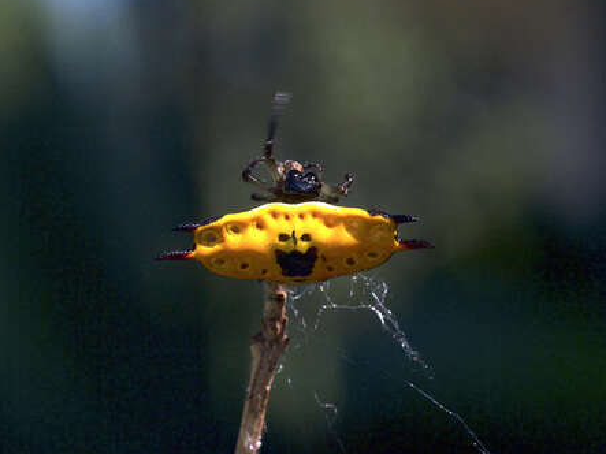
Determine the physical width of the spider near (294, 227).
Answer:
1.1 centimeters.
